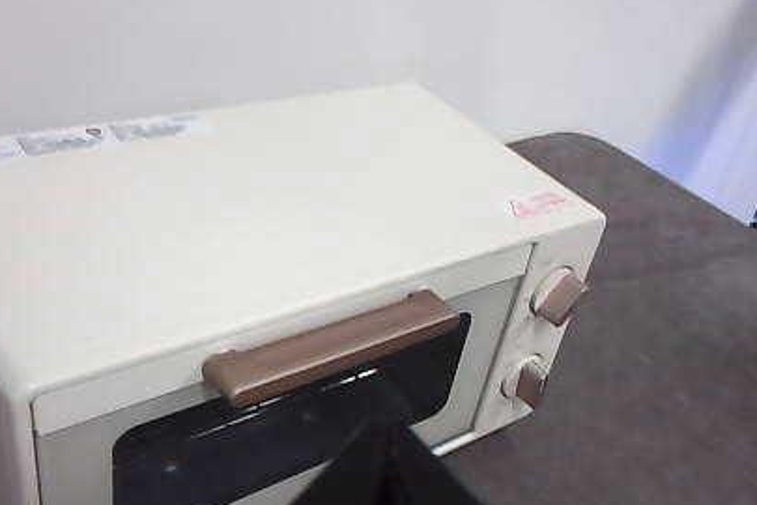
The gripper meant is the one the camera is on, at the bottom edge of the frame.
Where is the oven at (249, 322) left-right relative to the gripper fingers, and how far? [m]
My estimate is 0.063 m to the left.
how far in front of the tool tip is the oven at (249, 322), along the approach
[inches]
Roughly 9.9 in.
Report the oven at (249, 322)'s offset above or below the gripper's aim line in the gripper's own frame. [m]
It's 0.085 m down.
